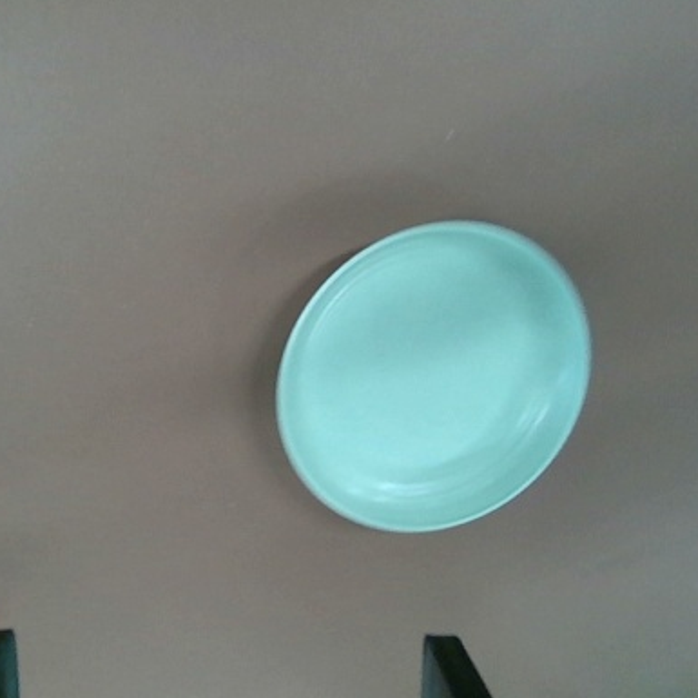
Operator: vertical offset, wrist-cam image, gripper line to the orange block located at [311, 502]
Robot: This photo doesn't show any orange block.
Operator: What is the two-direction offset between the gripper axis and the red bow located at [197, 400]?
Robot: I can't answer that: there isn't a red bow in the photo.
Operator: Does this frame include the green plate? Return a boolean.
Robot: True
